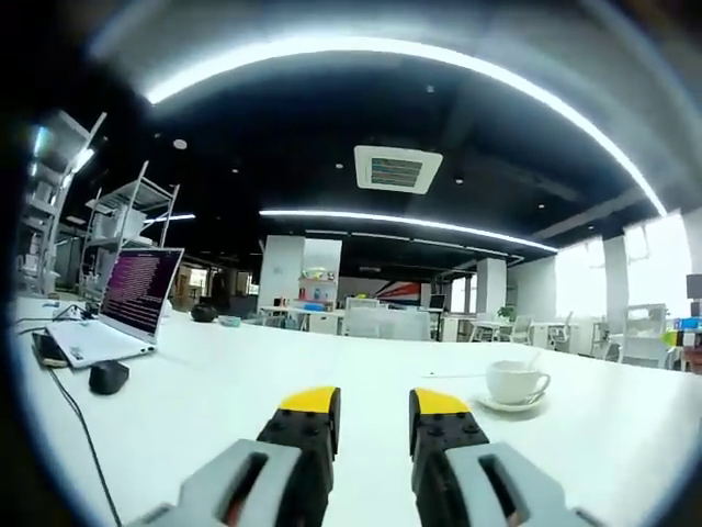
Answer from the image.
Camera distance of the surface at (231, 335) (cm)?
73.3 cm.
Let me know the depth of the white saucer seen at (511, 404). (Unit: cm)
28.6 cm.
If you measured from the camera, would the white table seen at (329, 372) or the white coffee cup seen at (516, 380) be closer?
The white coffee cup.
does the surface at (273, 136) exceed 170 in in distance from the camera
No.
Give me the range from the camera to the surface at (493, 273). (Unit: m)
5.459 m.
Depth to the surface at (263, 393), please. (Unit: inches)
12.8 in.
